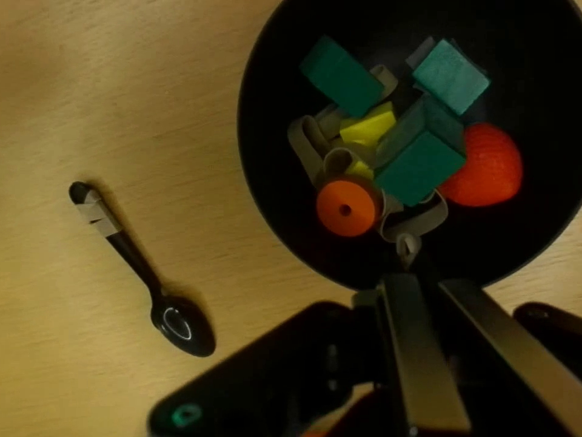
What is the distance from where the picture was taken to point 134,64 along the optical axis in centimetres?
30.3

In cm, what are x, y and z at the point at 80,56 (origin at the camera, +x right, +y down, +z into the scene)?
(-14.0, -10.8, 31.0)

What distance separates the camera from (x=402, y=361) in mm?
90

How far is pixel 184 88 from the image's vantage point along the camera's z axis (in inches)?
11.75

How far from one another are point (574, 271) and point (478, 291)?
18.4cm

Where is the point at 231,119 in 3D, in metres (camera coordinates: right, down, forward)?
(-0.038, -0.065, 0.296)

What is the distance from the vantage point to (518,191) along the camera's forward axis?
0.775 feet

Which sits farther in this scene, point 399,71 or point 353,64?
point 399,71

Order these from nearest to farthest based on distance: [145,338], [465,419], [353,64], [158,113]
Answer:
[465,419], [353,64], [158,113], [145,338]

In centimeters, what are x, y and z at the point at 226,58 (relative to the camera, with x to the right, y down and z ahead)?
(-4.1, -10.2, 28.8)

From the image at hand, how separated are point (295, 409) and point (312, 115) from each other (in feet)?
0.642

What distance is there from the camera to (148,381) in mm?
360

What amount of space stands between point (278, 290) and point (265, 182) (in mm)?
106

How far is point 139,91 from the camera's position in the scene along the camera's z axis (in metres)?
0.307

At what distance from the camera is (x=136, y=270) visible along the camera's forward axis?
1.085 ft

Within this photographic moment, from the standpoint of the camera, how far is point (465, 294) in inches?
5.00

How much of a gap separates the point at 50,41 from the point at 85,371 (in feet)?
0.818

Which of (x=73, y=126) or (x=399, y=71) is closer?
(x=399, y=71)

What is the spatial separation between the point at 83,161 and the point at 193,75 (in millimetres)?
104

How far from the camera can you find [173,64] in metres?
0.297

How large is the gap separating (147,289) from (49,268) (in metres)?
0.081

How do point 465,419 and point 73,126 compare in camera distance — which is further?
point 73,126

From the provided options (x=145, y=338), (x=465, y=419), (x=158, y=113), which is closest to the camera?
(x=465, y=419)
